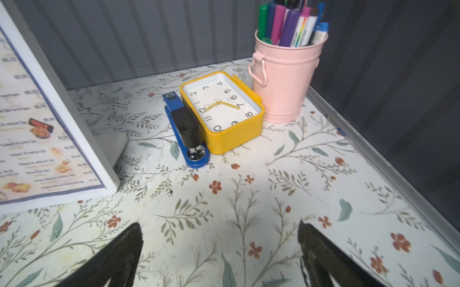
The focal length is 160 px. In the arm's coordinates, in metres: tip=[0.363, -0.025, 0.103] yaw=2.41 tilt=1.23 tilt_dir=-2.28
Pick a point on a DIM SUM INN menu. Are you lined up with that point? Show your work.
DIM SUM INN menu: at (45, 166)
Spot straight below the gripper: (229, 264)
Offset right in the image ~ -0.213 m
Offset up in the image ~ 0.079 m
Image right, in the arm's axes = (cos(yaw), sin(yaw)) = (cos(2.41), sin(2.41)) = (-0.744, 0.668)
Image up, in the arm's axes = (-sin(yaw), cos(yaw)) = (-0.668, -0.744)
Move = offset right * image right + offset up * image up = -0.213 * (-0.744, 0.668) + 0.079 * (-0.668, -0.744) = (0.106, -0.201) m
New position = tip + move = (0.363, -0.025) + (0.106, -0.201) = (0.469, -0.226) m
Length of the move = sqrt(0.106**2 + (-0.201)**2) = 0.227 m
Lined up (within 0.02 m)? 0.227 >= 0.02, so no
